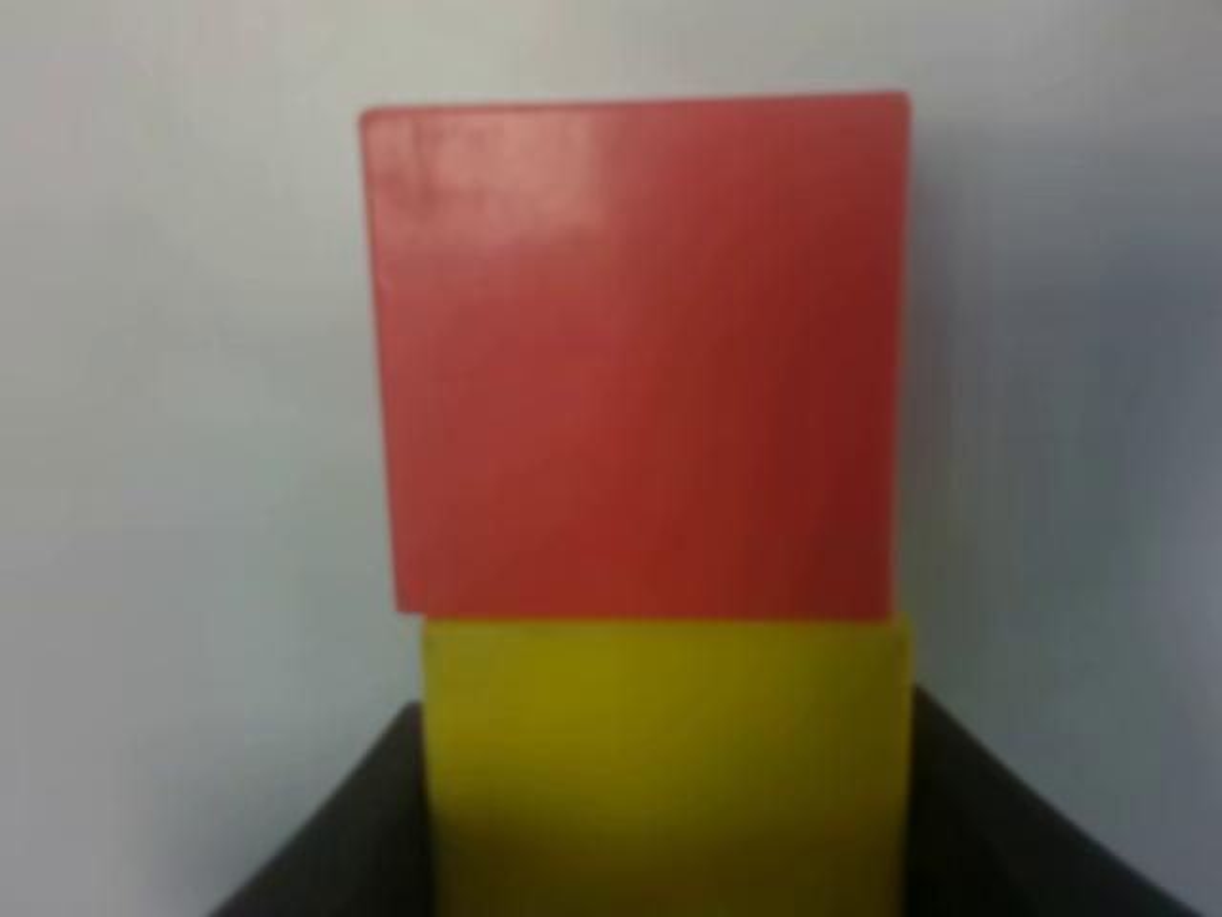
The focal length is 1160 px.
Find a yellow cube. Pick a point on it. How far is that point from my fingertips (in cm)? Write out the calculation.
Where the fingertips would meet: at (639, 749), depth ≈ 12.0 cm
Yellow cube: at (671, 744), depth ≈ 9.5 cm
Forward = object depth - fingertip depth = 9.5 - 12.0 = -2.5 cm
Right of the fingertips ≈ 0.2 cm
Down from the fingertips ≈ -0.7 cm
Straight-line distance = √(forward² + right² + down²) = √((-2.5)² + 0.2² + (-0.7)²) = 2.6 cm
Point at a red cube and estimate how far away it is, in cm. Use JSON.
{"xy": [640, 354], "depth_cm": 8.7}
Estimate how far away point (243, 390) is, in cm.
13.5
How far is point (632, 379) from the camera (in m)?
0.09
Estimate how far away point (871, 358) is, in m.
0.09
